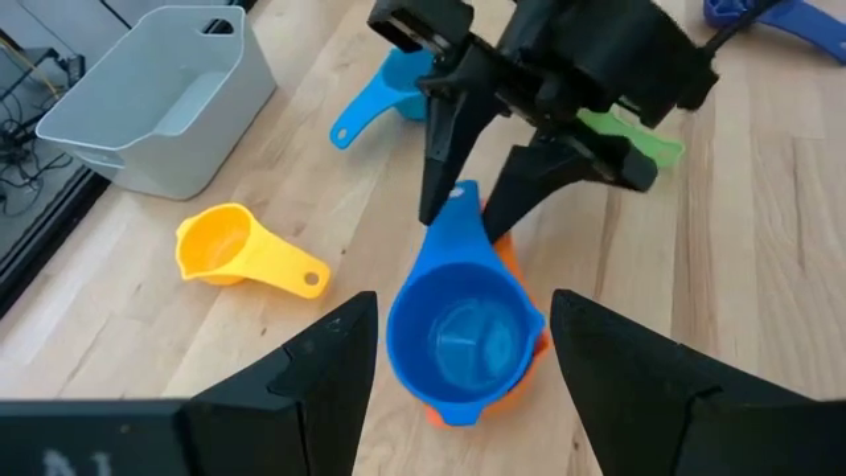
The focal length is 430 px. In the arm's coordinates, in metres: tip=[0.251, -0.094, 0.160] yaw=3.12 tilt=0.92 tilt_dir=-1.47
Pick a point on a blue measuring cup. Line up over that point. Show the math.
Blue measuring cup: at (465, 321)
Spot straight below the gripper: (486, 407)
Error right in the picture ≈ -0.010 m
Error up in the picture ≈ 0.054 m
Picture right, in the arm's axes = (cos(yaw), sin(yaw)) = (cos(3.12), sin(3.12)) = (-1.000, 0.022)
Picture up, in the arm's axes = (-sin(yaw), cos(yaw)) = (-0.022, -1.000)
Move = error right × picture right + error up × picture up = -0.010 × (-1.000, 0.022) + 0.054 × (-0.022, -1.000) = (0.009, -0.054) m
Target = tip + move = (0.251, -0.094) + (0.009, -0.054) = (0.260, -0.148) m
Length of the move = √(0.009² + (-0.054)²) = 0.055 m
Lined up already (within 0.02 m)? 0.055 ≥ 0.02, so no
